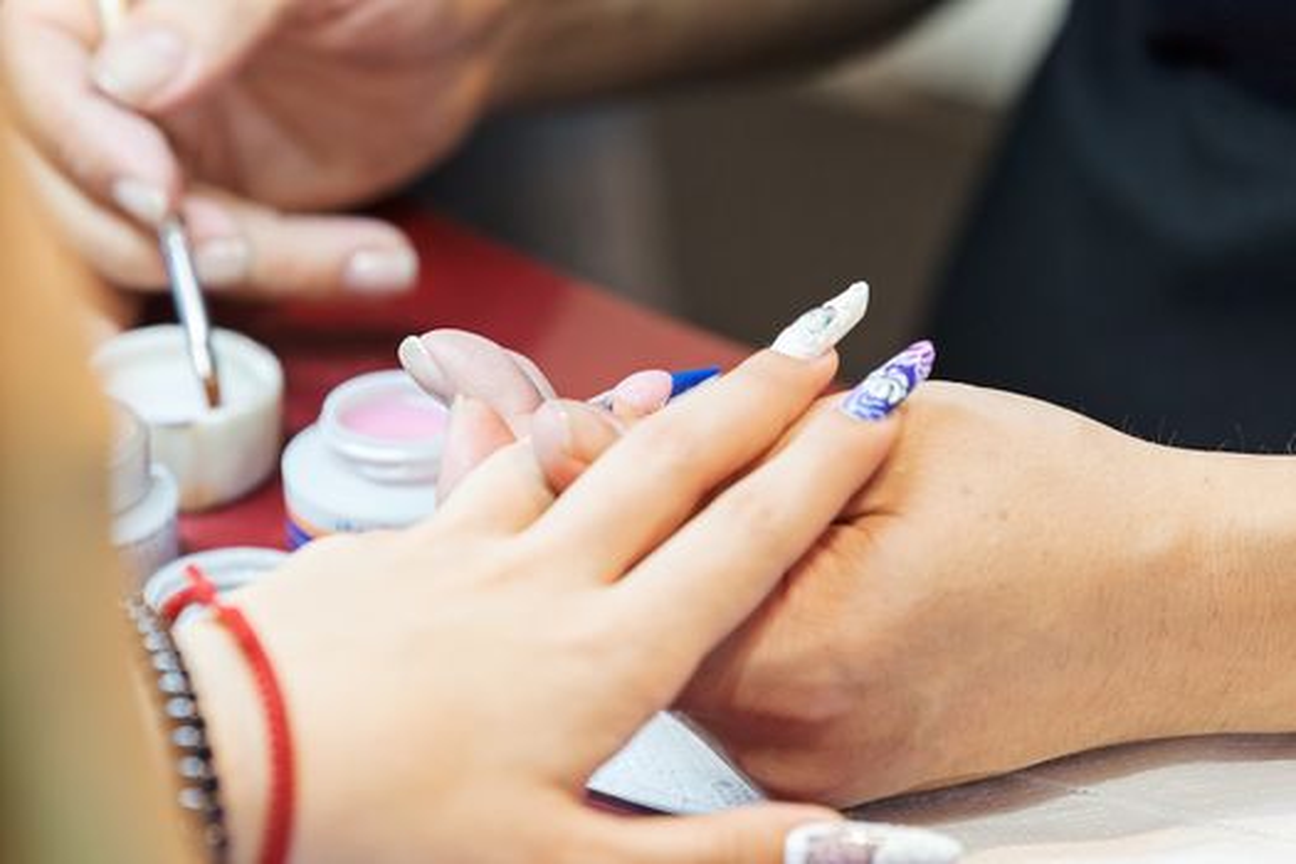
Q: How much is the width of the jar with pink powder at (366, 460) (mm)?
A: 41 mm
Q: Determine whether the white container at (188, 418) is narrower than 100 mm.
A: Yes
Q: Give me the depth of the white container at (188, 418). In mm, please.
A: 606 mm
